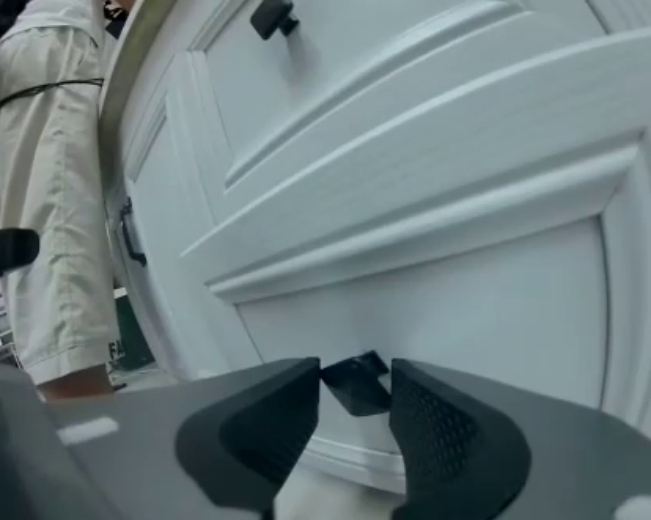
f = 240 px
Query: Looking at this photo, is pixel (x=315, y=87) or pixel (x=186, y=151) farther from where the picture was taken?
Result: pixel (x=186, y=151)
Query: How far is pixel (x=228, y=44) from where the picture was taken? A rough figure will do.
Result: around 15 cm
Query: i need the depth for pixel (x=409, y=54)
A rough figure will do.
Result: around 8 cm
Query: Tell me how far it is between pixel (x=156, y=99) and pixel (x=228, y=44). A rough figure will do.
Result: around 16 cm
Query: Less than 6 cm between the lens and pixel (x=467, y=143)?
Result: no
Query: Which one is deeper in the image, pixel (x=156, y=99) or pixel (x=373, y=281)?
Result: pixel (x=156, y=99)
